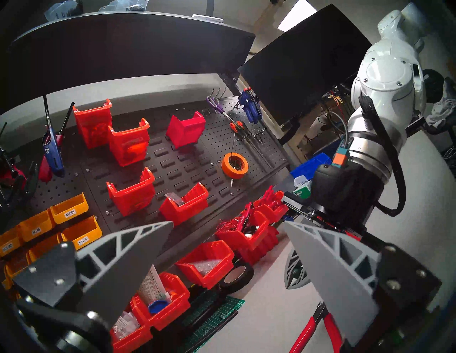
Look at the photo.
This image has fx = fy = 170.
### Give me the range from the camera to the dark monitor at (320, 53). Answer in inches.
Around 27 inches

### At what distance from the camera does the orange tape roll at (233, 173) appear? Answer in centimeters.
Around 71 centimeters

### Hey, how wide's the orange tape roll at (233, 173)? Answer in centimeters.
Around 12 centimeters

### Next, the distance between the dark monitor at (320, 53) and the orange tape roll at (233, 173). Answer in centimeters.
Around 68 centimeters

